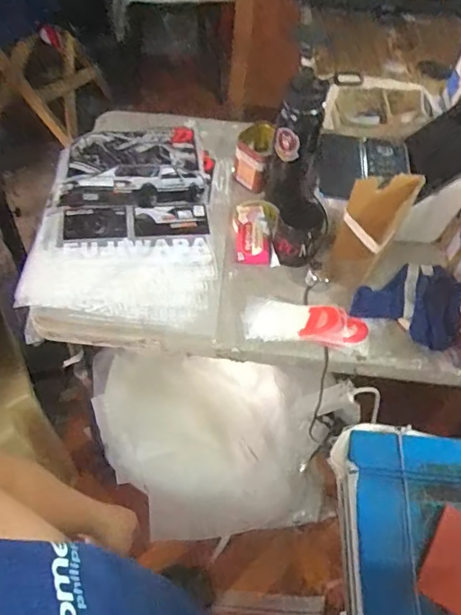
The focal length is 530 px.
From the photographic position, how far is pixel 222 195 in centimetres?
112.2

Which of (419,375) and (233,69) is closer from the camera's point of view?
(419,375)

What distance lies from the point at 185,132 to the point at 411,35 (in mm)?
966

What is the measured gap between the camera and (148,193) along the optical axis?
1086 mm

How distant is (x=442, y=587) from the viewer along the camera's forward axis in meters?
0.518

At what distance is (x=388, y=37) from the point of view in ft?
5.567

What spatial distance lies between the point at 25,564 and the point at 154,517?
78.1cm

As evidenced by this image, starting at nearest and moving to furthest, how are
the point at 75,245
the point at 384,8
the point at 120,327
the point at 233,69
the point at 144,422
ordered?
the point at 120,327, the point at 75,245, the point at 144,422, the point at 384,8, the point at 233,69

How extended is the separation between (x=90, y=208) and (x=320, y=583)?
111.3 centimetres

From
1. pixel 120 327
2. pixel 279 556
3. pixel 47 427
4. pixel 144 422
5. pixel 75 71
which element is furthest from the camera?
pixel 75 71

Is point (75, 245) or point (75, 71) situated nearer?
point (75, 245)

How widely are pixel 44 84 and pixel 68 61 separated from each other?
15.7 cm

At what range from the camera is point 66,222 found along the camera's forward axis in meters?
1.036

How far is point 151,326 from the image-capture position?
88.7cm

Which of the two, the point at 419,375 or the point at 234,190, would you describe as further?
the point at 234,190

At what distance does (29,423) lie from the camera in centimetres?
120.4

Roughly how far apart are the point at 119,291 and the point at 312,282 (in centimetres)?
34.7

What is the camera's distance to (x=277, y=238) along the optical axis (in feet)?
3.293

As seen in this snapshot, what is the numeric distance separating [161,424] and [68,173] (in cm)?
56.9

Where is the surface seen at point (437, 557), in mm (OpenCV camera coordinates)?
(203, 246, 524)

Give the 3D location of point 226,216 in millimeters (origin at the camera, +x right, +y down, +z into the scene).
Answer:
(-8, -183, 1068)

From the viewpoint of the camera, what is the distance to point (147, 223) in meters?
1.043

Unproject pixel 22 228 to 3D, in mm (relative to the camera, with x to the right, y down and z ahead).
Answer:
(-831, -313, 2081)
